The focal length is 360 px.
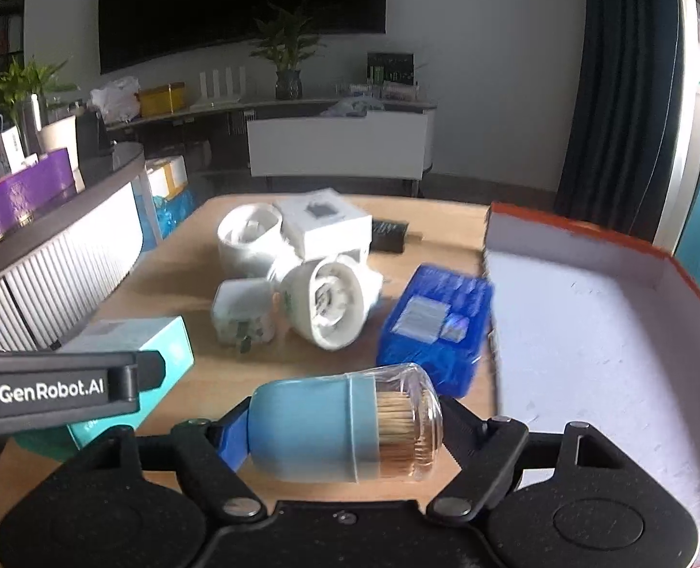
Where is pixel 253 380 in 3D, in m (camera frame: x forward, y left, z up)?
(0.197, 0.056, -0.055)

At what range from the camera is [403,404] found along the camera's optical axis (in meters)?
0.104

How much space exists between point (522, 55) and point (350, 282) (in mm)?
1568

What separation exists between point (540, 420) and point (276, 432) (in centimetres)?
15.1

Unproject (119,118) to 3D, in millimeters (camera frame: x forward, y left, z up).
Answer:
(1154, 945, 710)

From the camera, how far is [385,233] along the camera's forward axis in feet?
1.060

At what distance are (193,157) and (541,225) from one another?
140.6cm

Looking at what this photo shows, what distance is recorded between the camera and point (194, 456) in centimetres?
6.8

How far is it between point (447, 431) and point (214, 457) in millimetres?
72

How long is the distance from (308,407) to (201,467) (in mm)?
45

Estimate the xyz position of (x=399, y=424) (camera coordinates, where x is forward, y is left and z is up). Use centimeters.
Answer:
(10.0, -1.5, -4.1)

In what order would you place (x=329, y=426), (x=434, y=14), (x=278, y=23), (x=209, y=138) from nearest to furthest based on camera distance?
(x=329, y=426) → (x=278, y=23) → (x=434, y=14) → (x=209, y=138)

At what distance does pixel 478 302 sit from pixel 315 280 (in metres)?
0.100

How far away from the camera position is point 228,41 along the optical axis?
121.3 centimetres

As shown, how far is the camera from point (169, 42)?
1188 millimetres

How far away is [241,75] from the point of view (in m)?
1.313

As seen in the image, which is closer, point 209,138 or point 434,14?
point 434,14

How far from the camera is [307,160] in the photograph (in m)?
1.167

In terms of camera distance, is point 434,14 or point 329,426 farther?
point 434,14

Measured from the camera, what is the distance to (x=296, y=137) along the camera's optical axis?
111.9cm

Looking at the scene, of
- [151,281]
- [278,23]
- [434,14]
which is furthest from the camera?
[434,14]

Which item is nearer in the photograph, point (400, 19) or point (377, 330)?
point (377, 330)

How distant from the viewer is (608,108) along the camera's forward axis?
96.2 cm
